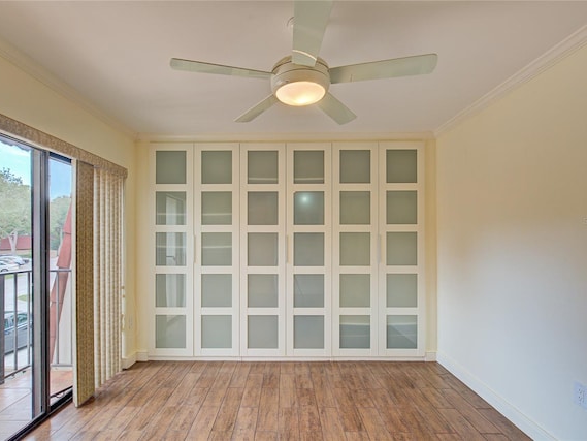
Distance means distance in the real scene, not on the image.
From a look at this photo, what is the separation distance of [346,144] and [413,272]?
5.41 feet

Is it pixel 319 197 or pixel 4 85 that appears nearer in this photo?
pixel 4 85

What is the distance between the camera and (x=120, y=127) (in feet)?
10.2

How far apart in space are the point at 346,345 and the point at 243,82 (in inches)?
114

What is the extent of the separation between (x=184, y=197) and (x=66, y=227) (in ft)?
3.75

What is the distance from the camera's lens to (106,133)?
2.90m

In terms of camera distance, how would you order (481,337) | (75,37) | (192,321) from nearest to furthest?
(75,37) < (481,337) < (192,321)

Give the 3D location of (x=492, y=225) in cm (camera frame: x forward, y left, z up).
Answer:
(254, -165, -4)

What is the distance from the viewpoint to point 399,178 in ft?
11.5

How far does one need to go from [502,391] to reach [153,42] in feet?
11.6

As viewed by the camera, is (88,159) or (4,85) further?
(88,159)

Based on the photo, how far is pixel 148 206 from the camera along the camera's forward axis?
3.45m

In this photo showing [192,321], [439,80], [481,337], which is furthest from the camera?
[192,321]

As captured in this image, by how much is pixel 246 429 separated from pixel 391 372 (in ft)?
5.45

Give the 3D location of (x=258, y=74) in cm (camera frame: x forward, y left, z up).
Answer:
(162, 19, 78)

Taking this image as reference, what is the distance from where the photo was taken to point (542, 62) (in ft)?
6.49

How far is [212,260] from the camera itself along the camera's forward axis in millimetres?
3457

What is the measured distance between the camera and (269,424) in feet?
7.52

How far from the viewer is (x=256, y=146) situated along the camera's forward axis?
11.4ft

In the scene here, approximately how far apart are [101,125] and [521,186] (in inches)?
141

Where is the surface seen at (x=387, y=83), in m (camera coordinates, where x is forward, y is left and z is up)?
(2.27, -0.70, 1.02)

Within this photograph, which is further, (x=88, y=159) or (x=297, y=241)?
(x=297, y=241)

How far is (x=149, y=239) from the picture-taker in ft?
11.3
